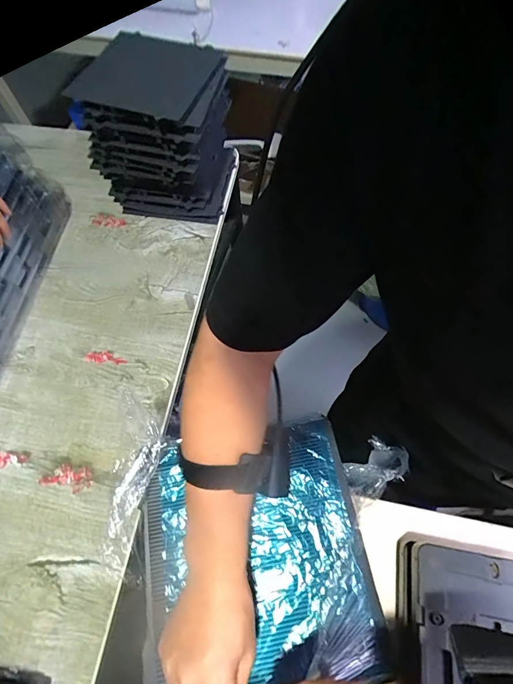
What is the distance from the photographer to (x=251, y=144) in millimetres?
1343

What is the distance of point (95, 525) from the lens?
0.47 meters

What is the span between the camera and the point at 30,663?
0.42 meters

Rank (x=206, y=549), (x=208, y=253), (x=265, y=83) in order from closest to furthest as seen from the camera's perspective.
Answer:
(x=206, y=549), (x=208, y=253), (x=265, y=83)

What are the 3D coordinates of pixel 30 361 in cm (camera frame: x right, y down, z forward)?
(-35.4, 3.0, 56.7)

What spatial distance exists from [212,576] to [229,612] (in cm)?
2.9

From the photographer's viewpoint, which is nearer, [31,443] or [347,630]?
[347,630]

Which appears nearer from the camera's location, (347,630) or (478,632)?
(478,632)

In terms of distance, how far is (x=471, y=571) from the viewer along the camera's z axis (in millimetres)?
337

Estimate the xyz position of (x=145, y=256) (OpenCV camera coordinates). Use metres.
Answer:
(-0.202, -0.155, 0.657)

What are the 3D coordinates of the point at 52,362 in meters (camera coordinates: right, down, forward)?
(-0.320, 0.032, 0.566)

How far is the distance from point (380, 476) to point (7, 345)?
58.8 centimetres

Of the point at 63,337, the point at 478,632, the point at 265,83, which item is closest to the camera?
the point at 478,632

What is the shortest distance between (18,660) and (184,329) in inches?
17.78

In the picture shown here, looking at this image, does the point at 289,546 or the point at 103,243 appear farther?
the point at 103,243

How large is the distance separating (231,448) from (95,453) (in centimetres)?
29.0

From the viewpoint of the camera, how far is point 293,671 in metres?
0.34

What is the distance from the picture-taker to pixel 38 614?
17.16 inches

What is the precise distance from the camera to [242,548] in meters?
0.33

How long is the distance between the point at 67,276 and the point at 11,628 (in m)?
0.50

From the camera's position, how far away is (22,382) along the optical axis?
1.816ft

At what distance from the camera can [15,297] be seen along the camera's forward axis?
1.906 feet

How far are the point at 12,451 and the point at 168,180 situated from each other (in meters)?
0.48
